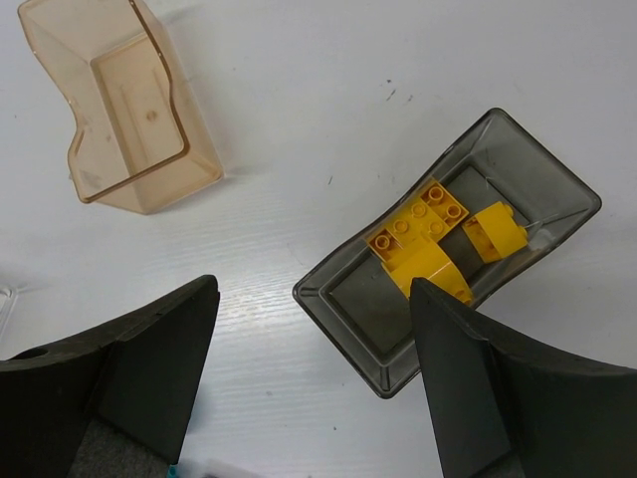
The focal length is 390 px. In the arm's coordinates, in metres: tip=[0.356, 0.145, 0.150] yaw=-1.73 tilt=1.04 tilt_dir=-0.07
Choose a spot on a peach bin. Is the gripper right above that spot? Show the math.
Peach bin: at (124, 111)
Spot straight below the gripper: (351, 293)
Gap right in the image ≈ -0.187 m
Gap up in the image ≈ 0.151 m
Image right, in the arm's axes = (cos(yaw), sin(yaw)) = (cos(-1.73), sin(-1.73)) = (-0.159, -0.987)
Image up, in the arm's axes = (-sin(yaw), cos(yaw)) = (0.987, -0.159)
Move = gap right × image right + gap up × image up = -0.187 × (-0.159, -0.987) + 0.151 × (0.987, -0.159) = (0.179, 0.161) m
New position = tip + move = (0.356, 0.145) + (0.179, 0.161) = (0.535, 0.306) m
Distance to move = √(0.179² + 0.161²) = 0.241 m
Lined up (within 0.02 m)? 0.241 ≥ 0.02, so no
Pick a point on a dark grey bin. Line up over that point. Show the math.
Dark grey bin: at (373, 310)
Spot straight below the gripper: (351, 293)
Gap right in the image ≈ 0.016 m
Gap up in the image ≈ -0.012 m
Image right, in the arm's axes = (cos(yaw), sin(yaw)) = (cos(-1.73), sin(-1.73)) = (-0.159, -0.987)
Image up, in the arm's axes = (-sin(yaw), cos(yaw)) = (0.987, -0.159)
Move = gap right × image right + gap up × image up = 0.016 × (-0.159, -0.987) + (-0.012) × (0.987, -0.159) = (-0.014, -0.014) m
New position = tip + move = (0.356, 0.145) + (-0.014, -0.014) = (0.342, 0.131) m
Distance to move = √((-0.014)² + (-0.014)²) = 0.01980 m
Lined up before moving (within 0.02 m)? 0.01980 < 0.02, so yes
